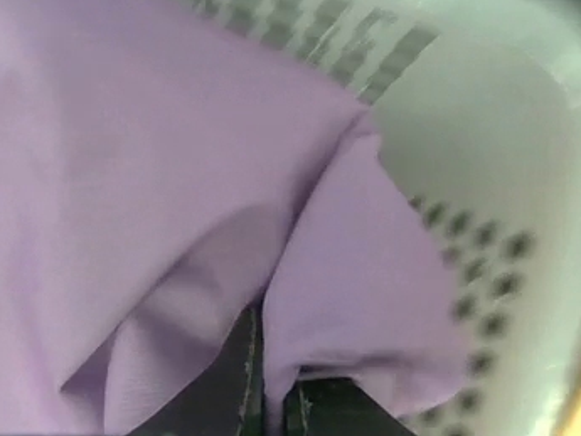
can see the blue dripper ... No
